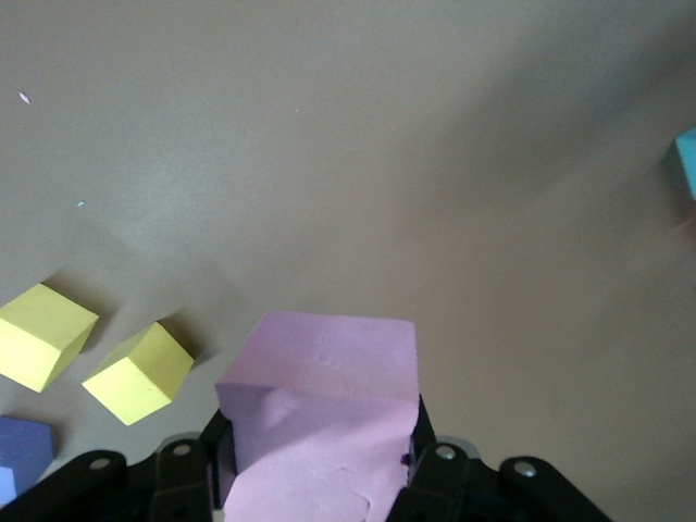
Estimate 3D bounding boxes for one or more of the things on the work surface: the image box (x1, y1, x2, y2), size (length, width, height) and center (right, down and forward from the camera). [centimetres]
1. yellow foam block: [83, 323, 194, 425]; [6.4, 6.4, 6.3]; [-20.0, 10.4, 41.0] cm

